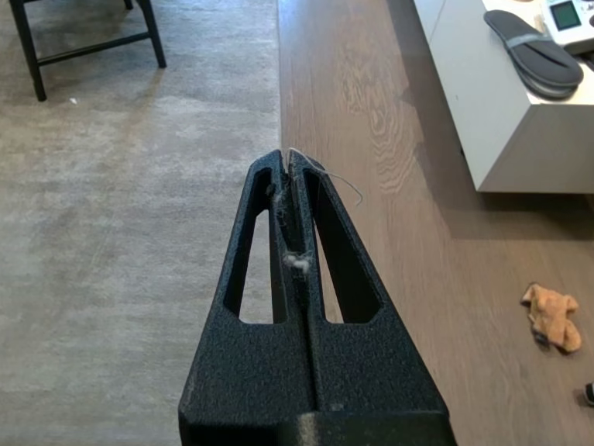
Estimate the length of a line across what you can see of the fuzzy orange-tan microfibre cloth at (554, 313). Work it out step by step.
Real size ≈ 11.3 cm
Edges: (544, 342), (561, 294)
Apparent size = √((561 - 544)² + (342 - 294)²) = 51 px
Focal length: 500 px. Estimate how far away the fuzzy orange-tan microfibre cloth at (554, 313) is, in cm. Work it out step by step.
Distance from the camera = focal length × real size / apparent size = 500 × 11.3 / 51 = 110.8 cm
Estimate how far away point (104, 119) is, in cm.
153.1
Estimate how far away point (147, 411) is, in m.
1.036
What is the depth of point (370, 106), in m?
1.575
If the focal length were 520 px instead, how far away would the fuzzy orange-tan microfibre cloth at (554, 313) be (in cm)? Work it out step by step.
Distance from the camera = focal length × real size / apparent size = 520 × 11.3 / 51 = 115.2 cm
